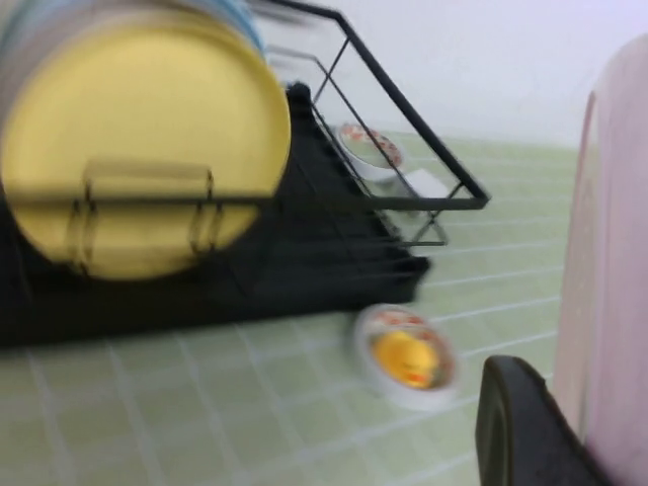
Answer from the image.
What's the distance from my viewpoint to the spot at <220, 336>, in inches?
18.9 in

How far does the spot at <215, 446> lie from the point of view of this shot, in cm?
41.3 cm

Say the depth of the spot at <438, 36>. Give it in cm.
76.5 cm

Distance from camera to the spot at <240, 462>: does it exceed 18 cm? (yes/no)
yes

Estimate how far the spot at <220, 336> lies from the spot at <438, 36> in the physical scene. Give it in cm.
49.4 cm

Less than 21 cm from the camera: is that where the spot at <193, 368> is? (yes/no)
no

